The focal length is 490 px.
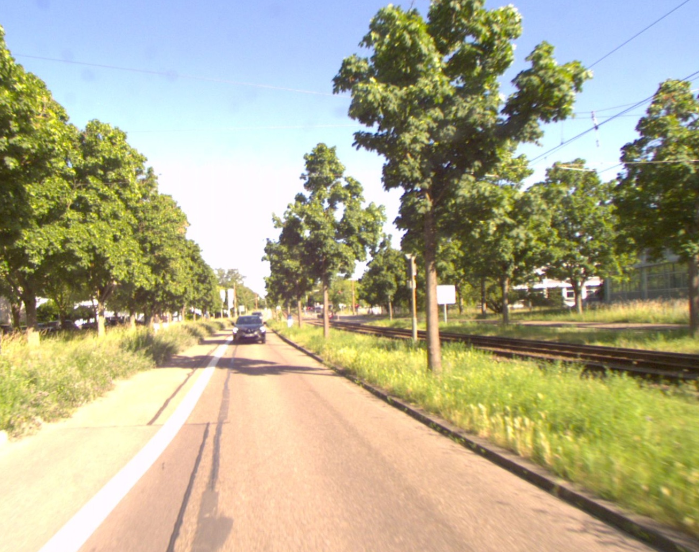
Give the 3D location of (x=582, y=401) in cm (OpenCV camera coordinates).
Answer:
(316, 181, 758)

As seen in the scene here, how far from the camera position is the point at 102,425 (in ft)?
22.6

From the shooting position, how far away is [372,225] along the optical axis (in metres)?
23.2

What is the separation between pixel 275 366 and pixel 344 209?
9.75 meters

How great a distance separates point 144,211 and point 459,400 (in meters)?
27.5

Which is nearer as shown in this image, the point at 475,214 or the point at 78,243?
the point at 475,214

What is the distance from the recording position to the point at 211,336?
34122 mm

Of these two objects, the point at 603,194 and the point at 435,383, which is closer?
the point at 435,383

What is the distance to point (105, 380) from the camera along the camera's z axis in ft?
27.5

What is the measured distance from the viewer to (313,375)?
41.8 feet

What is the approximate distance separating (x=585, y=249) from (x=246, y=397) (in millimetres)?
41747

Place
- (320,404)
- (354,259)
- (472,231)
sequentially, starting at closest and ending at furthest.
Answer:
(320,404) < (472,231) < (354,259)

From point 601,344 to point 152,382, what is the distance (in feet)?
55.0

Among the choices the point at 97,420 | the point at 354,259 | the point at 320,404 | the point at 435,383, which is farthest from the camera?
the point at 354,259

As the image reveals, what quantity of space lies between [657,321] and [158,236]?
3280 cm

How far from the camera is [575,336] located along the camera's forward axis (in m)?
24.1

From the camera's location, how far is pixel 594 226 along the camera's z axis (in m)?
48.9

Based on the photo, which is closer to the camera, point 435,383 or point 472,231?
point 435,383

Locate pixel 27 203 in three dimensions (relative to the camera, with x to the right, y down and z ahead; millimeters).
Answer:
(-8548, -1987, 11653)

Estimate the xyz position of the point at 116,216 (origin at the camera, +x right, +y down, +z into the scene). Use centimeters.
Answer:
(-988, -257, 1926)

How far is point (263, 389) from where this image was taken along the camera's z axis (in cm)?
1047

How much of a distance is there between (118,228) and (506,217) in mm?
14968

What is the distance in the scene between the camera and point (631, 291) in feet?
180
